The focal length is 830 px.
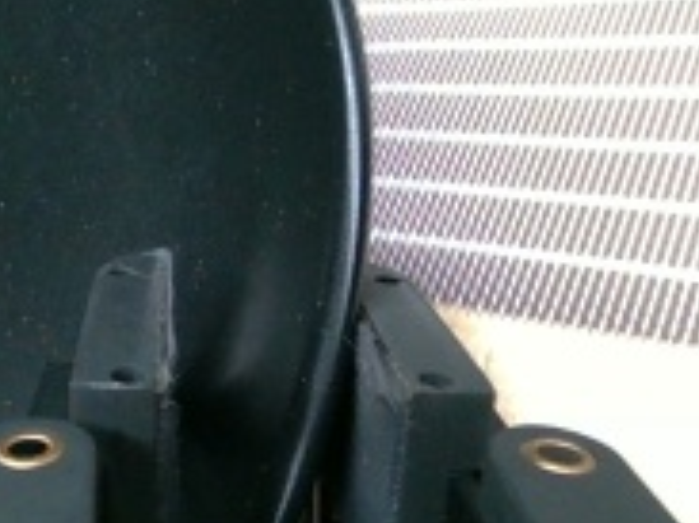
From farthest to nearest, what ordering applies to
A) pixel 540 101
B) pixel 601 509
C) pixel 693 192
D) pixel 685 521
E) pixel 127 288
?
pixel 540 101 → pixel 693 192 → pixel 685 521 → pixel 127 288 → pixel 601 509

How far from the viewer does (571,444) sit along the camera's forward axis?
3.01 inches

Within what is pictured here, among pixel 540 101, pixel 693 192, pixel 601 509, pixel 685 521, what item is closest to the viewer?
pixel 601 509

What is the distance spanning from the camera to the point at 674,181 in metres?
0.156

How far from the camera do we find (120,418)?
0.232ft

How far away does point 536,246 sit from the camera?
15.7 centimetres

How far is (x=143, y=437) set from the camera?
0.071 meters

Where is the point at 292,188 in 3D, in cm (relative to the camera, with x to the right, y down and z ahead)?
(-0.8, -0.9, 10.6)

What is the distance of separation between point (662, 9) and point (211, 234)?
4.23 inches

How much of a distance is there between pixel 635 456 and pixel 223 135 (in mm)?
77

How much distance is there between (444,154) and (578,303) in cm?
4.4

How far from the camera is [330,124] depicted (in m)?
0.100

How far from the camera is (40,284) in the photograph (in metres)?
0.150

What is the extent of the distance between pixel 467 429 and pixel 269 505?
0.021 m

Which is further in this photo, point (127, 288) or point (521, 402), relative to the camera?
point (521, 402)

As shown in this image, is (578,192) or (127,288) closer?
(127,288)

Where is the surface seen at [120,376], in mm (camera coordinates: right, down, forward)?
(-21, 10, 73)

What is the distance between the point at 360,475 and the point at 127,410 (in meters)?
0.025

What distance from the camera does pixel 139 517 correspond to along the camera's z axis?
0.073 m

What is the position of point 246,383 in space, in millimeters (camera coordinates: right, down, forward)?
(-12, 15, 98)

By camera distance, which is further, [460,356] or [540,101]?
[540,101]

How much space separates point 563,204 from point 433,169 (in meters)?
0.027

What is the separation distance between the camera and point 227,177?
0.123 meters
